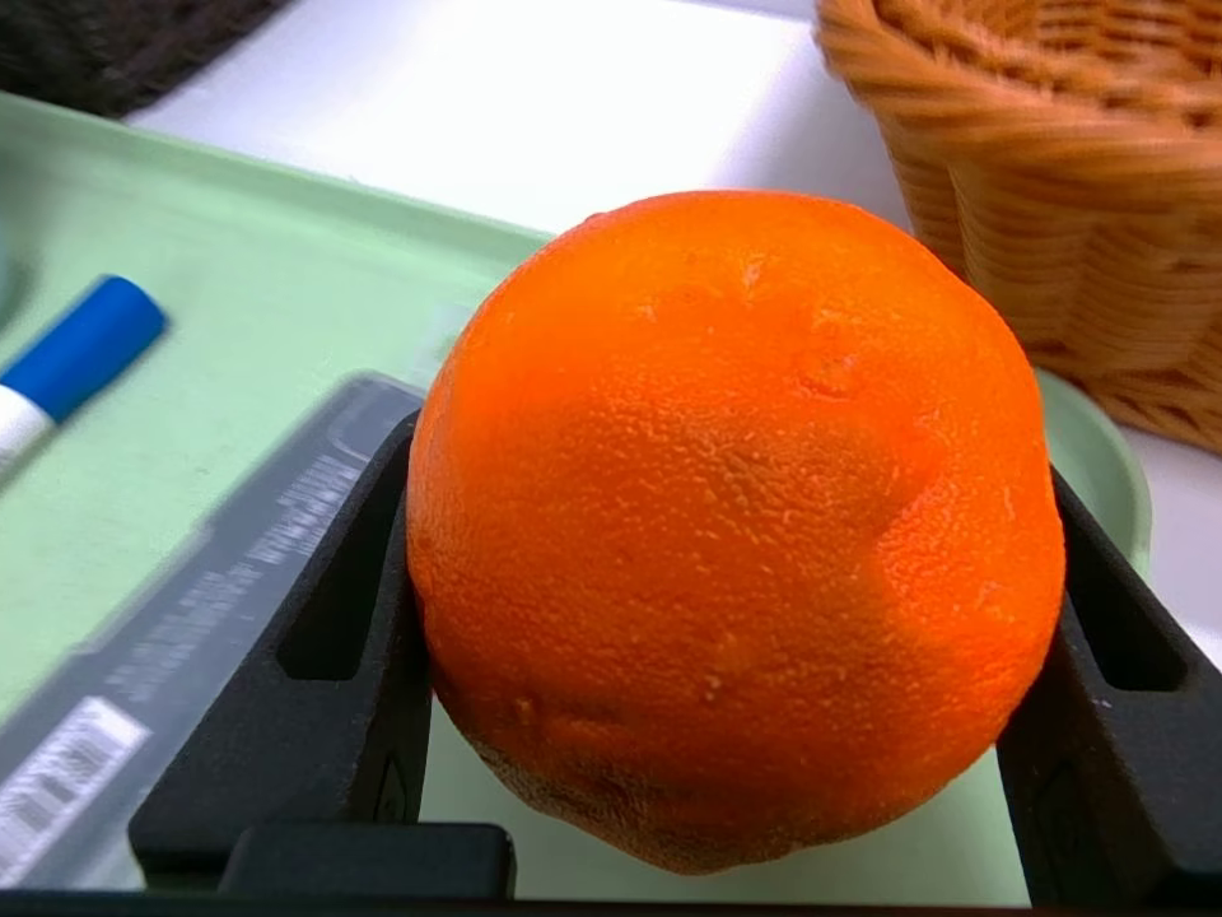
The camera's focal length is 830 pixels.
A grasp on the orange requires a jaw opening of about 6 centimeters.
